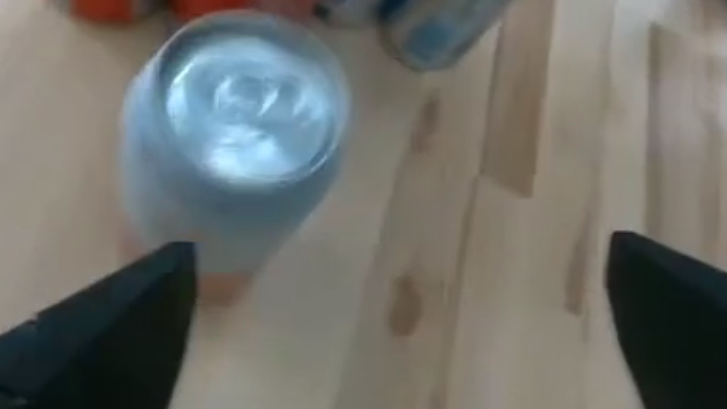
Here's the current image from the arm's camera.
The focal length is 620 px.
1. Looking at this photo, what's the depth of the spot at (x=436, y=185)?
roughly 38.9 centimeters
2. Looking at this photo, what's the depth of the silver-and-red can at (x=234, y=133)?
roughly 17.0 centimeters
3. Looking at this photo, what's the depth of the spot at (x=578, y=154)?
roughly 44.3 centimeters
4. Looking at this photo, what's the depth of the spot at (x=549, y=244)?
roughly 40.5 centimeters
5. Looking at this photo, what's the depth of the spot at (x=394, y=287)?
roughly 35.4 centimeters
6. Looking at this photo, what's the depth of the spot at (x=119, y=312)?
roughly 7.6 centimeters
